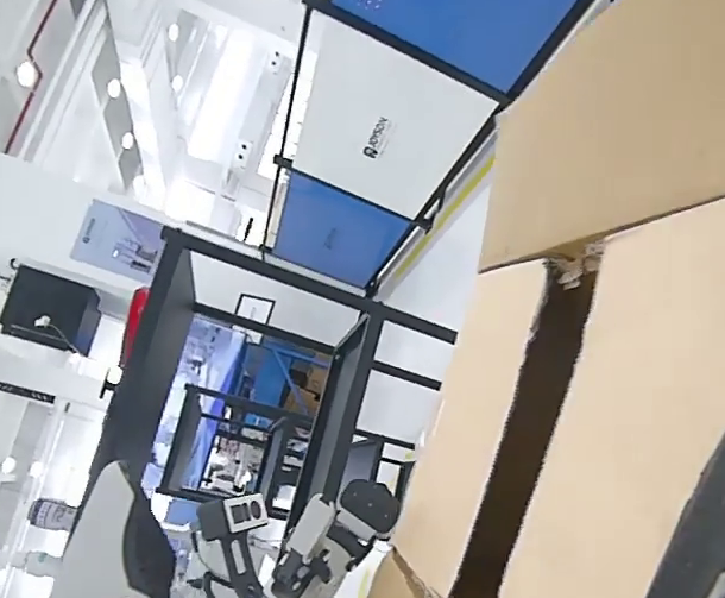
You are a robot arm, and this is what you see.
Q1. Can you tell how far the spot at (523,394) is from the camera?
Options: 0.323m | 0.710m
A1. 0.323m

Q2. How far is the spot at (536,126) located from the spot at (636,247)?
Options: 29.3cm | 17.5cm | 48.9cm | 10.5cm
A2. 17.5cm

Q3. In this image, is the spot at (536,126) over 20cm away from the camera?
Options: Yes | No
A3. Yes

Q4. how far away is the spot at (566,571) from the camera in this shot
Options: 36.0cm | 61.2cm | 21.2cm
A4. 21.2cm

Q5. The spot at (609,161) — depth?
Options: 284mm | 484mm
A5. 284mm

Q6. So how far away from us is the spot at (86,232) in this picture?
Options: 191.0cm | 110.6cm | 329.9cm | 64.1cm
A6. 329.9cm

